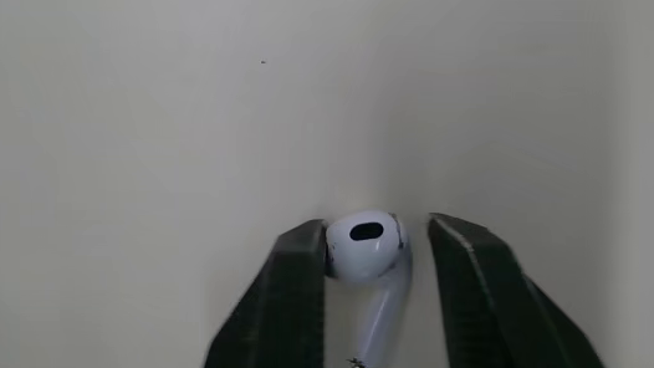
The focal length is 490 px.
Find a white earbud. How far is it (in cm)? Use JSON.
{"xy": [369, 254], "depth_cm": 10.1}
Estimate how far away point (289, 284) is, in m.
0.07
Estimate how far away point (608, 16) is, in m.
0.11
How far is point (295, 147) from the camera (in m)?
0.11
